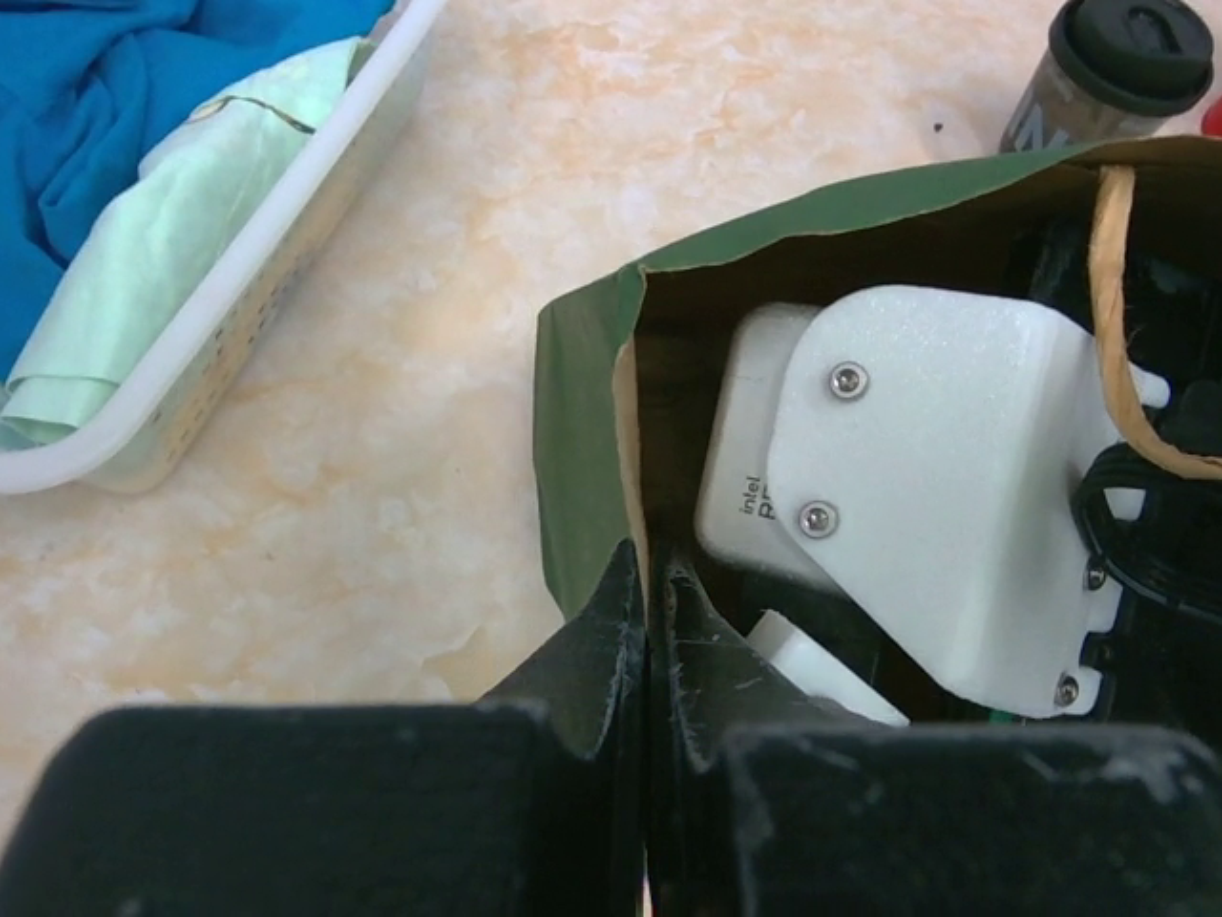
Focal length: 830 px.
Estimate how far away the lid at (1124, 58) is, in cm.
40.7
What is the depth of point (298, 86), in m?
0.339
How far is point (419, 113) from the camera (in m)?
0.477
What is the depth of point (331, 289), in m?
0.417
